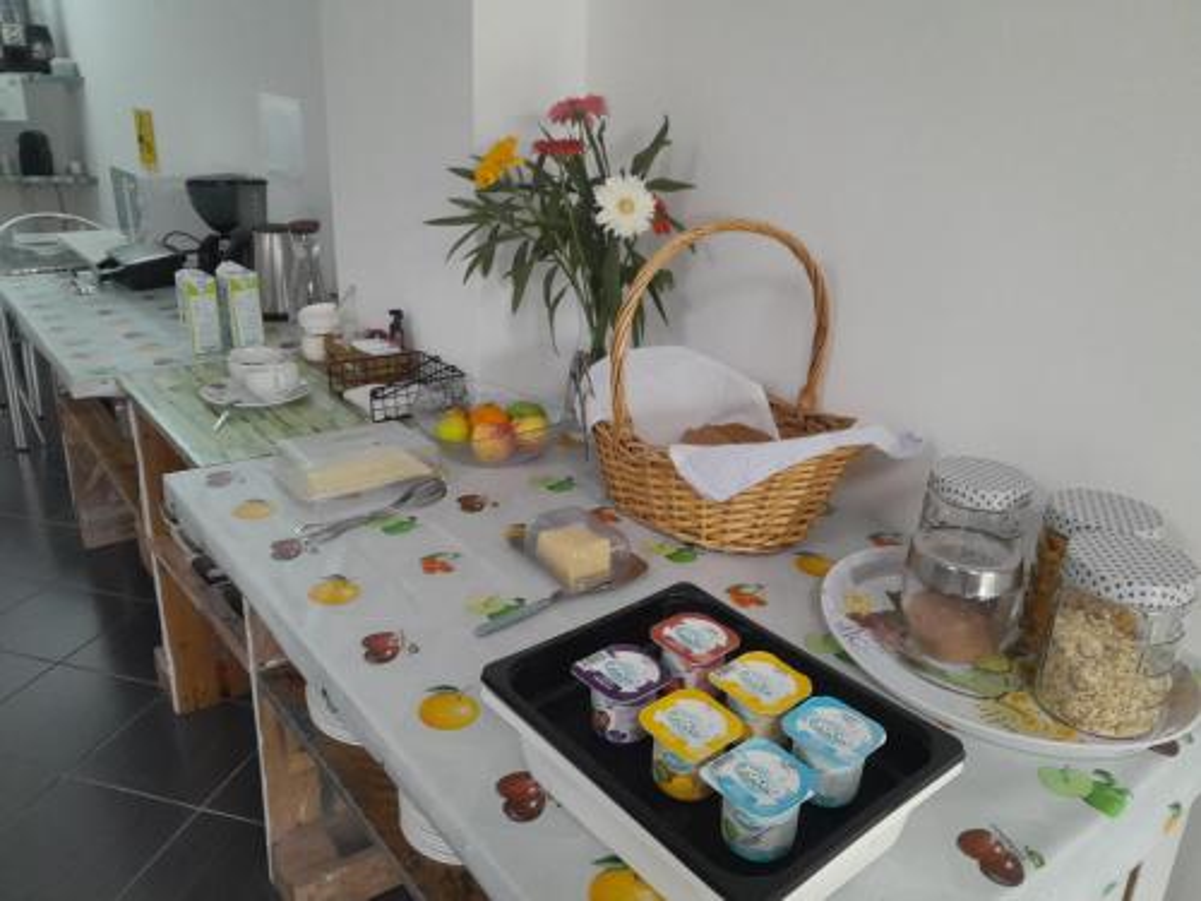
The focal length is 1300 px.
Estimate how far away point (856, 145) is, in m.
1.347
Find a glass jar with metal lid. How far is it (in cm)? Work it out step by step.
Location: (1055, 541)
Edges: (1022, 649), (1115, 496)
Span in pixels = √((1115 - 1022)² + (649 - 496)²) = 179 px
Real span ≈ 15.6 cm
Depth = focal length × real span / span in pixels = 1300 × 15.6 / 179 = 113.3 cm
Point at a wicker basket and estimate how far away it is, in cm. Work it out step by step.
Location: (654, 467)
Edges: (721, 222), (724, 549)
Span in pixels = √((724 - 721)² + (549 - 222)²) = 327 px
Real span ≈ 32.9 cm
Depth = focal length × real span / span in pixels = 1300 × 32.9 / 327 = 130.8 cm
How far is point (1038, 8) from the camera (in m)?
1.182
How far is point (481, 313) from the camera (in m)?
1.731
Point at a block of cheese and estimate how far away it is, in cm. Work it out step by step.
Location: (347, 462)
Edges: (277, 469), (419, 457)
Span in pixels = √((419 - 277)² + (469 - 457)²) = 143 px
Real span ≈ 15.6 cm
Depth = focal length × real span / span in pixels = 1300 × 15.6 / 143 = 141.8 cm
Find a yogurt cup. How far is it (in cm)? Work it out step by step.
Location: (760, 798)
Edges: (755, 738), (765, 861)
Span in pixels = √((765 - 755)² + (861 - 738)²) = 123 px
Real span ≈ 8.5 cm
Depth = focal length × real span / span in pixels = 1300 × 8.5 / 123 = 89.8 cm
